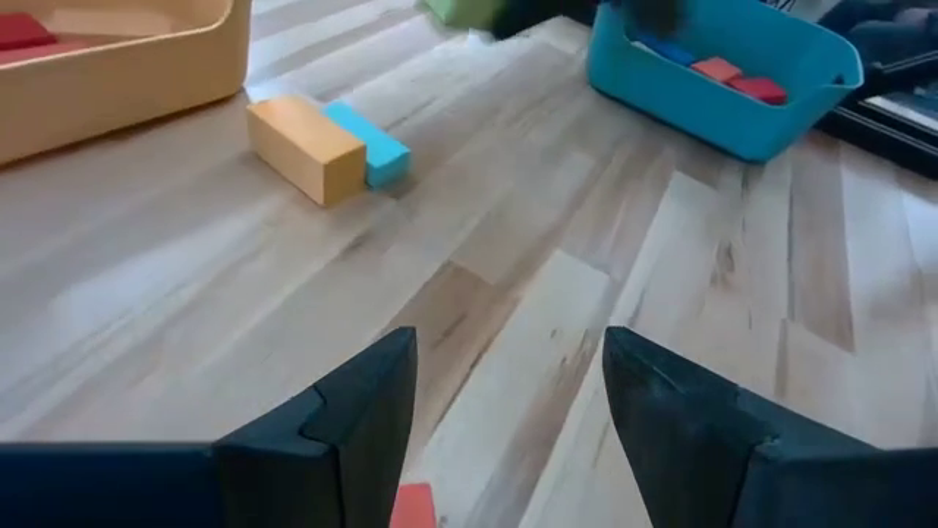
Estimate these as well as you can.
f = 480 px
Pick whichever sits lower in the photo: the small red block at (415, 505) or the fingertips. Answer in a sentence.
The small red block at (415, 505) is lower in the photo.

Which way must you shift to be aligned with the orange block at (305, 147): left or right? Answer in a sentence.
The lateral correction needed for the orange block at (305, 147) is to the left.

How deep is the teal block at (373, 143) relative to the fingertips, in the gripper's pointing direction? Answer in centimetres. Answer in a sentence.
Only counting the approach direction, the teal block at (373, 143) is forward of the fingertip plane by 18.4 centimetres.

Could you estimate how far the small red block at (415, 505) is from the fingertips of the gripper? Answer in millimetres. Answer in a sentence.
From the end effector fingertips to the small red block at (415, 505) it is 83 millimetres.

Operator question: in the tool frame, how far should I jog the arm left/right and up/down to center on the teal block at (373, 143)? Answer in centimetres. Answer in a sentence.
In the tool frame, pointing the fingers straight at the teal block at (373, 143) calls for a shift of 6.8 centimetres left and 3.0 centimetres up.

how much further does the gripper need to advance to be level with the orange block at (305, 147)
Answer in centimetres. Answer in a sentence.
In the gripper's forward direction, the gap from the tips to the orange block at (305, 147) measures 14.6 centimetres.

